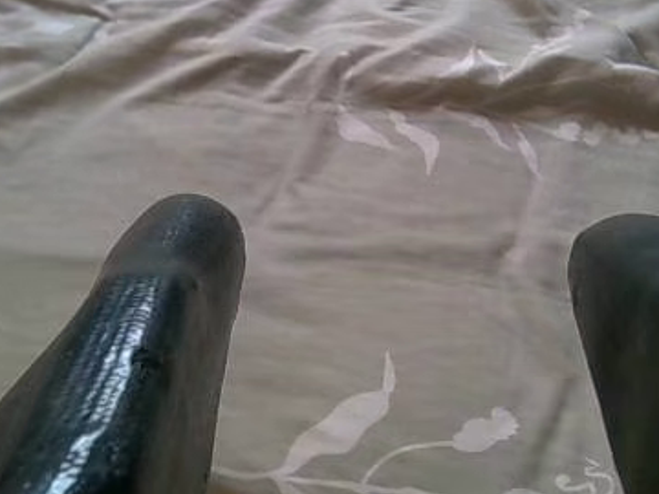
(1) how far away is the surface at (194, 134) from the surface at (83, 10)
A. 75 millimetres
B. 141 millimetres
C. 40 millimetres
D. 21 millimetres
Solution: B. 141 millimetres
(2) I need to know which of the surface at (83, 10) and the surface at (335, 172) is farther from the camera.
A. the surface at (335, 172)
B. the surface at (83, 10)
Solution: B. the surface at (83, 10)
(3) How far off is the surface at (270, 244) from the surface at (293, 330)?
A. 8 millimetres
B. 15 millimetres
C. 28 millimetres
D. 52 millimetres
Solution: D. 52 millimetres
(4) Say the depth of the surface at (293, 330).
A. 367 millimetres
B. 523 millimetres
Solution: A. 367 millimetres
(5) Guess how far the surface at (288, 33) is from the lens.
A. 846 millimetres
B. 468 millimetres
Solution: B. 468 millimetres
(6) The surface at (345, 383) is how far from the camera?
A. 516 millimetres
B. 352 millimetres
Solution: B. 352 millimetres
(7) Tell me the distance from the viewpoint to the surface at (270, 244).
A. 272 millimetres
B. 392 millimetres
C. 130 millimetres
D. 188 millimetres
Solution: B. 392 millimetres
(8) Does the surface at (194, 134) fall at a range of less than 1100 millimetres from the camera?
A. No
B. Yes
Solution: B. Yes
